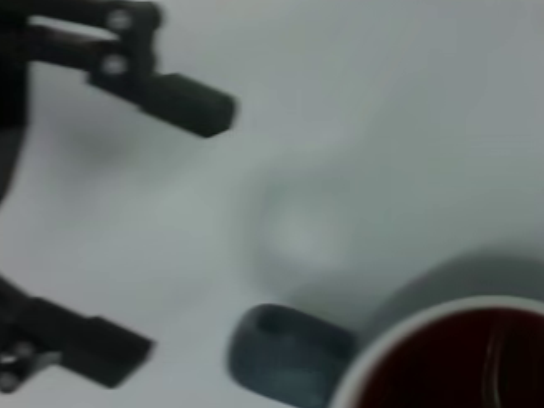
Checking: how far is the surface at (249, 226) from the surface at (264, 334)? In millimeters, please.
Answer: 40 mm
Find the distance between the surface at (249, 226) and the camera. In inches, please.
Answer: 13.0 in
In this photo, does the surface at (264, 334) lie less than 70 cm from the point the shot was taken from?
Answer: yes
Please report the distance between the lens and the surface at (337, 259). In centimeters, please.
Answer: 32.3 cm
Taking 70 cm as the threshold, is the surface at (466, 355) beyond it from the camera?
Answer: no
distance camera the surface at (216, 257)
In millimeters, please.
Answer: 333 mm
